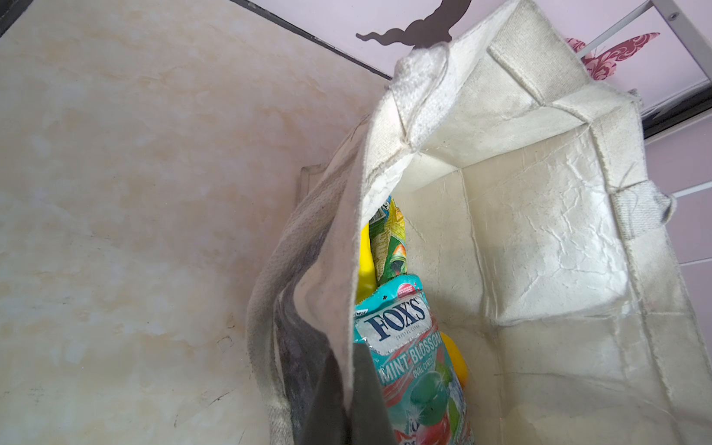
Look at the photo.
1. Could you tell me how far apart the spot at pixel column 221, row 325 and the spot at pixel column 600, row 321 really are in cm? Just the number.
35.1
2. Between the spot at pixel column 5, row 303 and the spot at pixel column 72, row 52, what's the distance in cm? Just the number.
25.9
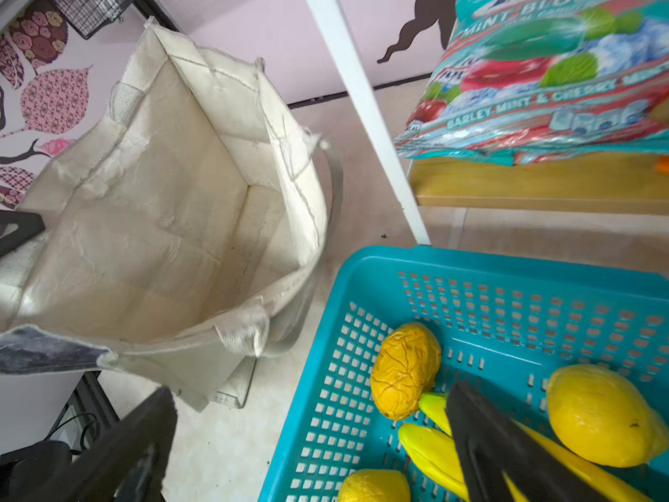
3. Could you tell me how far apart the spot at pixel column 333, row 386 and the spot at pixel column 550, row 285 really are in cm? Just the number.
17.6
4. Between the spot at pixel column 479, row 145 and the spot at pixel column 542, row 424, what's the distance in cm? Just the number.
21.5
